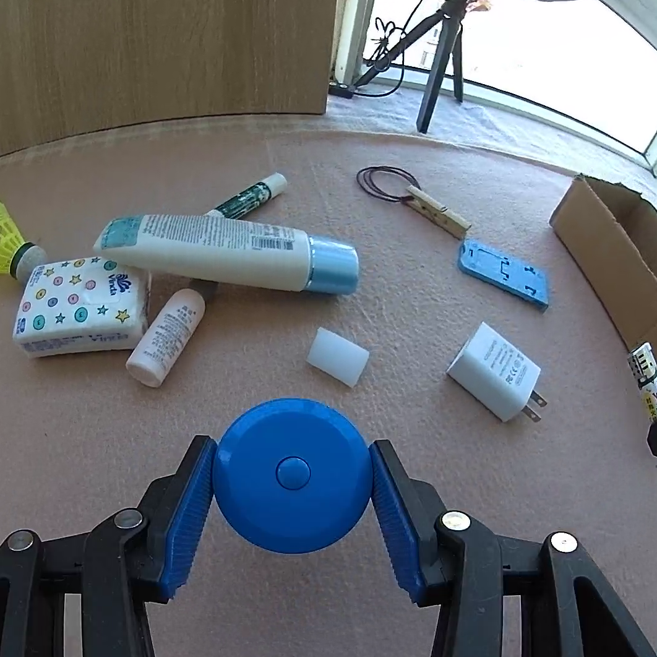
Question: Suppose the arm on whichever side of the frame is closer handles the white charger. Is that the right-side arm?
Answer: yes

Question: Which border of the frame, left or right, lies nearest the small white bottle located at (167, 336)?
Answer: left

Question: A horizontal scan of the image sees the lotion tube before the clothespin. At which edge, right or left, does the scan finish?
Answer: right

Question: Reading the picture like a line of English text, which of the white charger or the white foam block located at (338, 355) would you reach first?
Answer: the white foam block

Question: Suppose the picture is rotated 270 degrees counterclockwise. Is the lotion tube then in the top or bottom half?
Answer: top

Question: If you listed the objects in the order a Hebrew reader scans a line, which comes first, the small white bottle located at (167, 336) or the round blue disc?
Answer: the round blue disc

